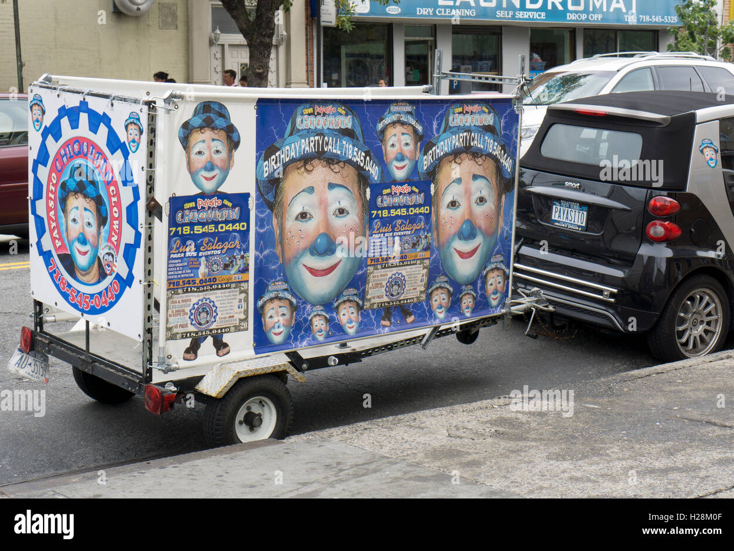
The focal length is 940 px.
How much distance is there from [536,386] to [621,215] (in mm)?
1510

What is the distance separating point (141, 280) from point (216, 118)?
3.18ft

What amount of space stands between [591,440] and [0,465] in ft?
11.2

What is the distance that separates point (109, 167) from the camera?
5228 millimetres

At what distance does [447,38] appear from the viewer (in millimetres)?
24592

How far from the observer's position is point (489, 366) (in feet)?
25.2

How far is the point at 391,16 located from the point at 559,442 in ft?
62.4

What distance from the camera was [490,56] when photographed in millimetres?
25575

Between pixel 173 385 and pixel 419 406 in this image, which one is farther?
pixel 419 406

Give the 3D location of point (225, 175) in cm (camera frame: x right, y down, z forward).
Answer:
(-78, -55, 520)

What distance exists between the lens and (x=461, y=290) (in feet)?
21.8

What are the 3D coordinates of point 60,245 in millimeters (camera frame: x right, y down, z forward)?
(-1871, -182, 5760)

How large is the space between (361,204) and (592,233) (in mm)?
2491

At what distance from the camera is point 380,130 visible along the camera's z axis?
231 inches

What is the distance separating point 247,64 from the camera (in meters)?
21.9

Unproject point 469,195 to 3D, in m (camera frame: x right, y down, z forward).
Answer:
(0.71, -0.55, 6.50)

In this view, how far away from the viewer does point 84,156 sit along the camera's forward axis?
5.42 meters

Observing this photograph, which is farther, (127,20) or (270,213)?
(127,20)

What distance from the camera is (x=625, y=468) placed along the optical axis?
485cm

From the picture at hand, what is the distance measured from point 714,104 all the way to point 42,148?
5.22 metres

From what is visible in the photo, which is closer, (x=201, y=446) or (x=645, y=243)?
(x=201, y=446)

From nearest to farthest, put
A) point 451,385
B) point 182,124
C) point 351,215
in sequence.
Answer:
point 182,124
point 351,215
point 451,385

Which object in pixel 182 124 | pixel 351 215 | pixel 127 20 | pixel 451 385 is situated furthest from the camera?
pixel 127 20
